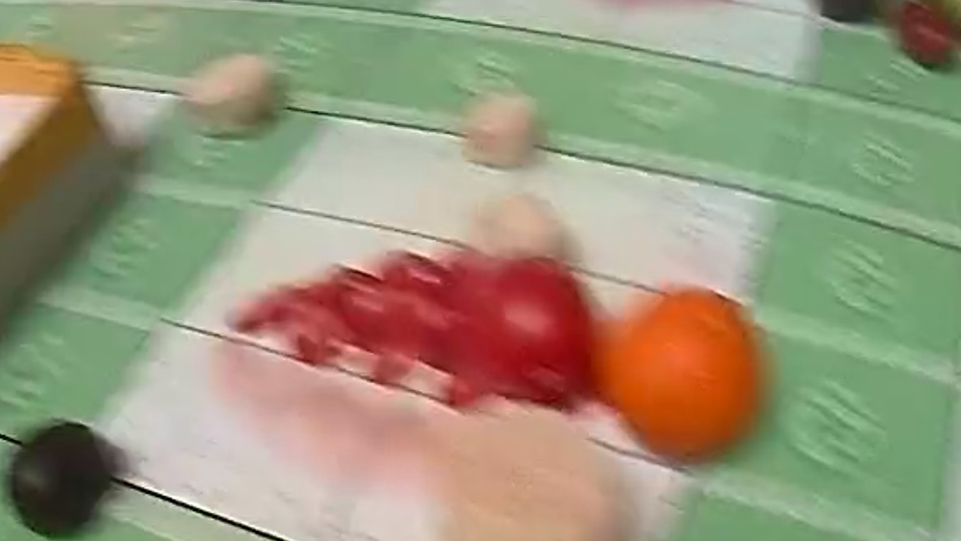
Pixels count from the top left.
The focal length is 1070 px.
[INFO] sensor-to-small orange at (680, 364) distance: 205 millimeters
[INFO] the small orange at (680, 364) span across: 33 millimeters
